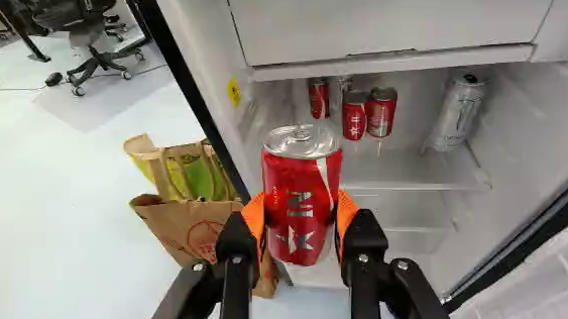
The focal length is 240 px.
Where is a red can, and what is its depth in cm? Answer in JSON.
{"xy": [354, 120], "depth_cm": 51.7}
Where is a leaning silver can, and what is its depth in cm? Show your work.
Location: (459, 111)
Opposite edges: (442, 152), (473, 74)
Size in the image = sqrt((473 - 442)^2 + (152 - 74)^2) = 84 px
Real size: about 15.5 cm
Depth = focal length * real size / size in the image = 240 * 15.5 / 84 = 44.3 cm
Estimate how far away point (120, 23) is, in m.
2.988
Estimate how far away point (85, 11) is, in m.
1.579
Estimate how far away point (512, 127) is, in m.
0.374
